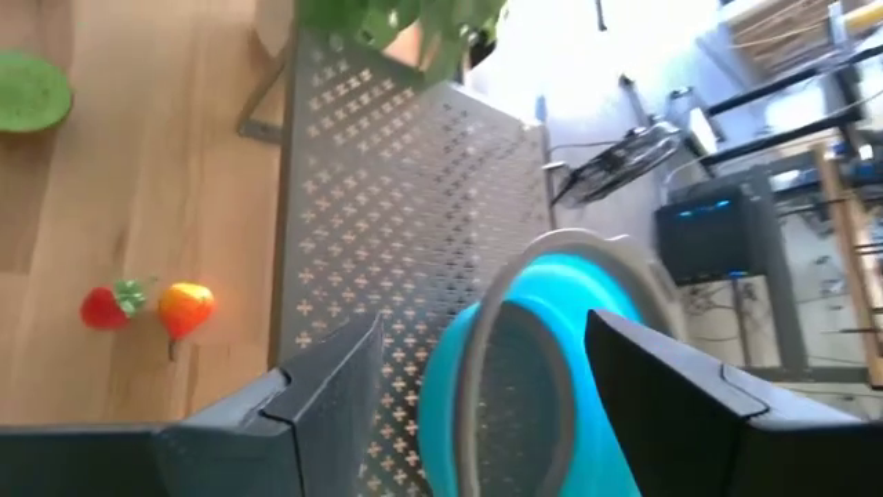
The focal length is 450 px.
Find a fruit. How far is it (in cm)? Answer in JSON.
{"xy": [185, 298], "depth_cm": 28.4}
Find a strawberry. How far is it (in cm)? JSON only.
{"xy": [112, 304], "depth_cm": 26.6}
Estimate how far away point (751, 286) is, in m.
2.590
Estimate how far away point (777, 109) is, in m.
3.267
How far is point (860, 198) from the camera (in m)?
2.313
